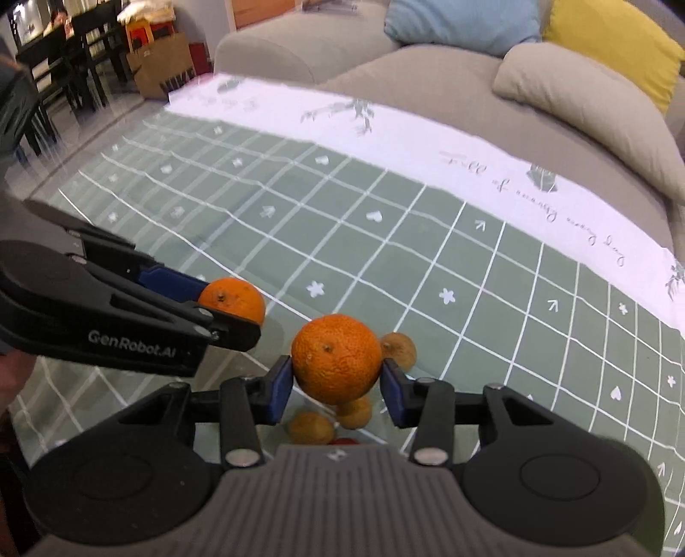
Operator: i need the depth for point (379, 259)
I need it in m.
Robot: approx. 0.28 m
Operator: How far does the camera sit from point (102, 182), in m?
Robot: approx. 0.37 m
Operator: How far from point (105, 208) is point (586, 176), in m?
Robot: approx. 0.69 m
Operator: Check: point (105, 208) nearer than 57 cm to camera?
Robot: yes
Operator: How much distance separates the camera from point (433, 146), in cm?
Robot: approx. 37 cm
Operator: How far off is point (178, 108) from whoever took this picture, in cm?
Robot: approx. 48 cm
